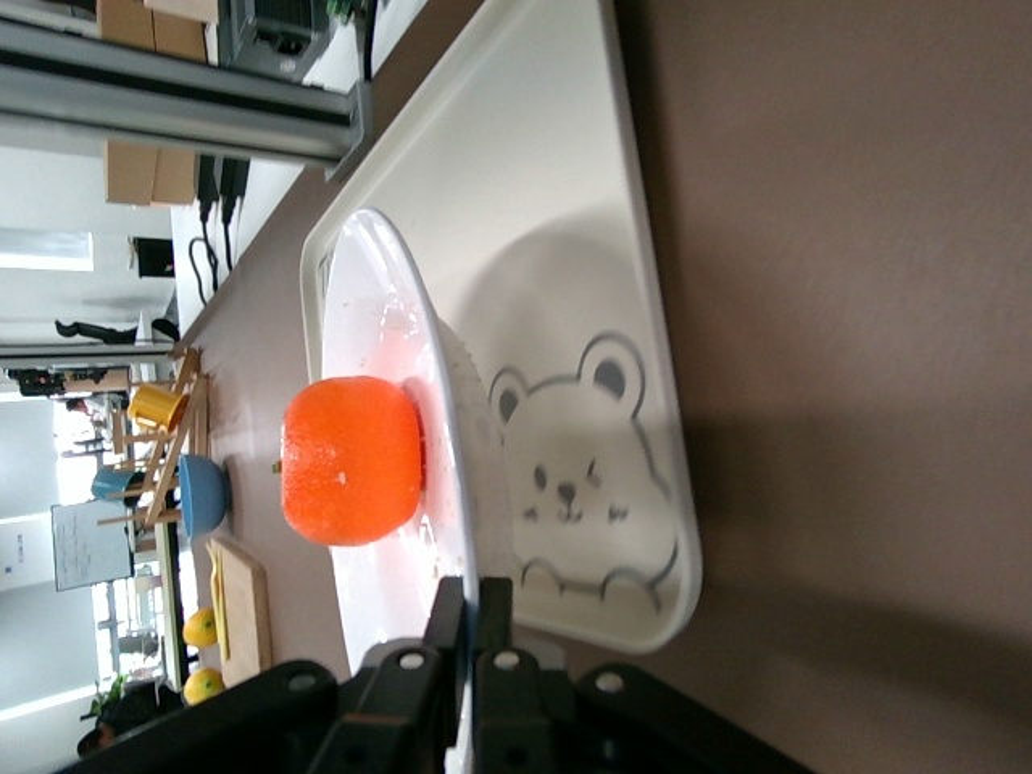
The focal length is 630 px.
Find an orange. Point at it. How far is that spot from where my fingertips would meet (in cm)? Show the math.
Where the fingertips would meet: pixel (479, 616), depth ≈ 16.4 cm
Orange: pixel (352, 447), depth ≈ 22.9 cm
Forward = object depth - fingertip depth = 22.9 - 16.4 = 6.5 cm
Right of the fingertips ≈ -5.1 cm
Down from the fingertips ≈ -3.8 cm
Straight-line distance = √(forward² + right² + down²) = √(6.5² + (-5.1)² + (-3.8)²) = 9.1 cm
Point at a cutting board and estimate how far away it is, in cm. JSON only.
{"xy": [242, 571], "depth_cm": 82.2}
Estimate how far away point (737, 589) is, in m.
0.196
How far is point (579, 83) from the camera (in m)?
0.240
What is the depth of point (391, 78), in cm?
38.5
